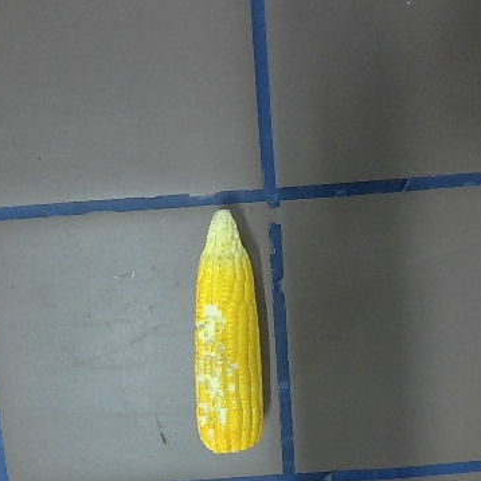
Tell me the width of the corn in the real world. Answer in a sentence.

For the corn, the width is 0.048 m.

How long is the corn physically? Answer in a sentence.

Lengthwise, the corn comes in at around 0.186 m.

